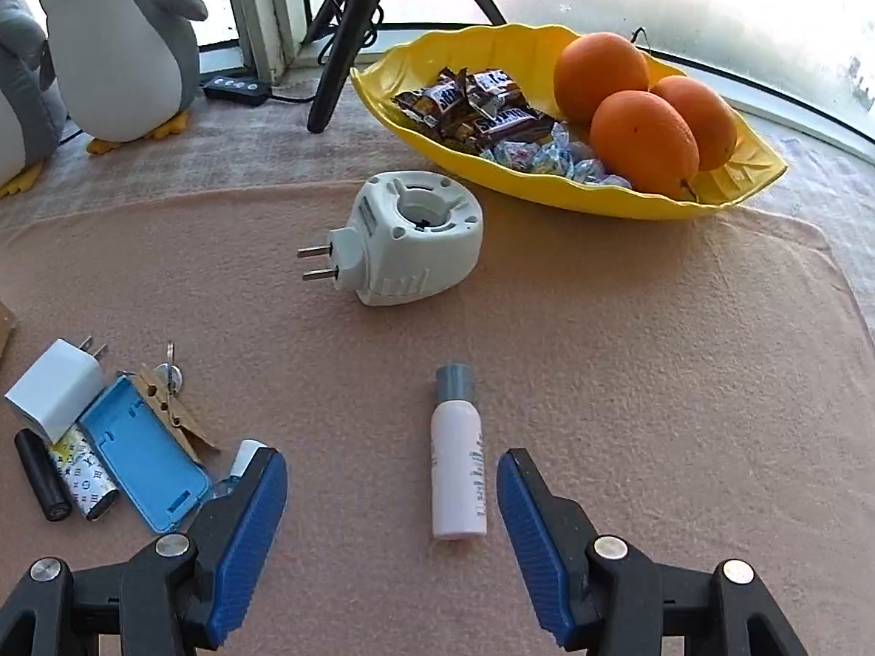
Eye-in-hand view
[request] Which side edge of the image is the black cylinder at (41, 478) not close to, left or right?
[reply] right
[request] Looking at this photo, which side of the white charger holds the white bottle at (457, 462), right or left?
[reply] right
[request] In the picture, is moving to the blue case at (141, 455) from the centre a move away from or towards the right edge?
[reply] away from
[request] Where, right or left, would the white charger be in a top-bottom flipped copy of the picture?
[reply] left
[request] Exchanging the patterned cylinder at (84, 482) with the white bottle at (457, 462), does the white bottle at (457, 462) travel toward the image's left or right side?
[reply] left
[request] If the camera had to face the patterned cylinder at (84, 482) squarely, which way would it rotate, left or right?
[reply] left
